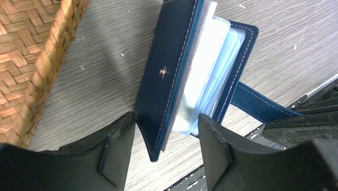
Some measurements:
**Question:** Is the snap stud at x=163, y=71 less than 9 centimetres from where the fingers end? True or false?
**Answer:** true

